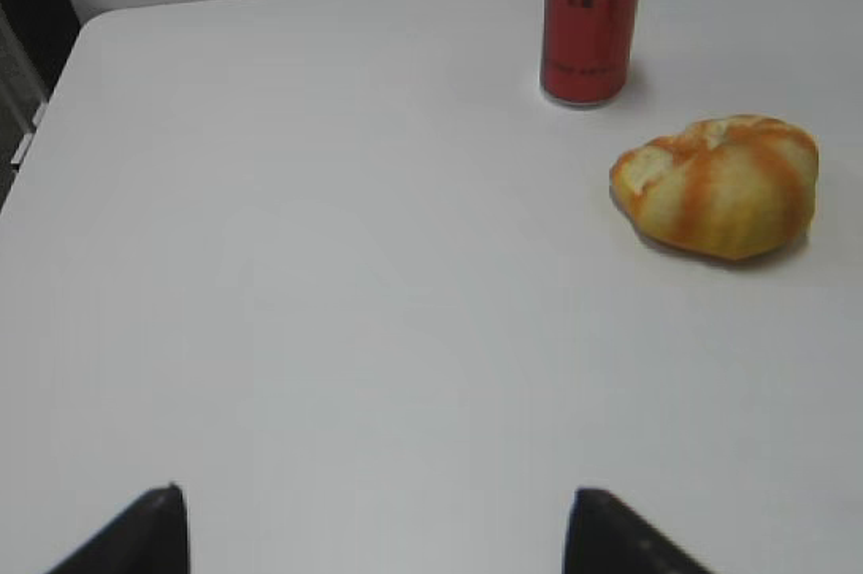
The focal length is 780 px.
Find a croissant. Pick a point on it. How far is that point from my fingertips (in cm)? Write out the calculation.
Where the fingertips would meet: at (374, 551), depth ≈ 12.0 cm
Croissant: at (721, 189), depth ≈ 39.5 cm
Forward = object depth − fingertip depth = 39.5 − 12.0 = 27.5 cm
Right of the fingertips ≈ 18.0 cm
Down from the fingertips ≈ -10.9 cm
Distance = √(forward² + right² + down²) = √(27.5² + 18.0² + (-10.9)²) = 34.6 cm
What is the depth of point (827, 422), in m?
0.364
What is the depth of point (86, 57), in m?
0.608
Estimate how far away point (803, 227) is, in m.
0.405
